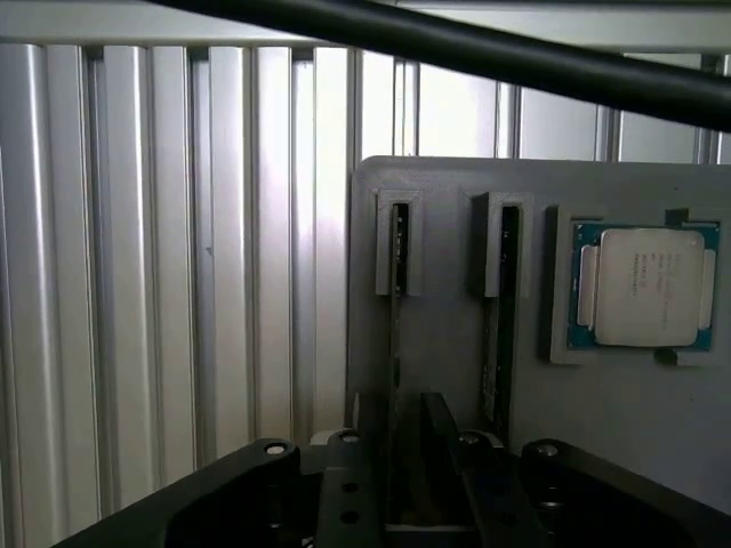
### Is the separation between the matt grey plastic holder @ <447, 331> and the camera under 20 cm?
yep

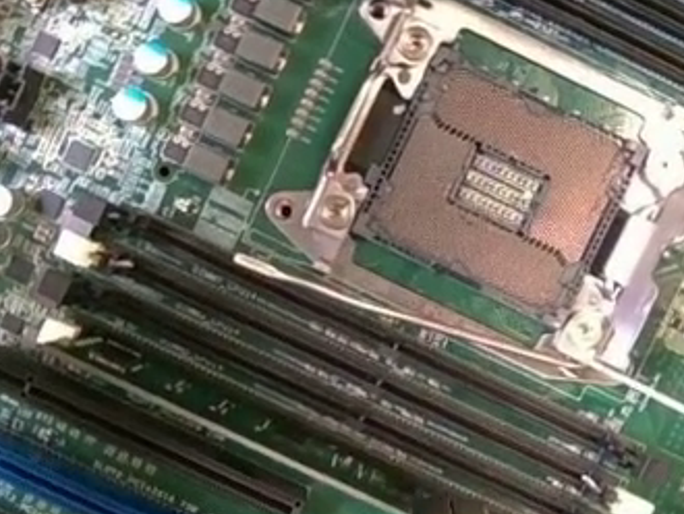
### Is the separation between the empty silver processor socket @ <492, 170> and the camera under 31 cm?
yep

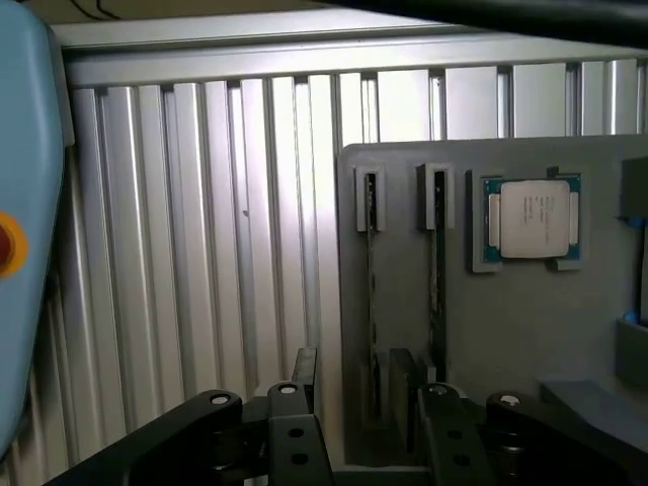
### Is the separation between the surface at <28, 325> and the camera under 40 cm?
yep

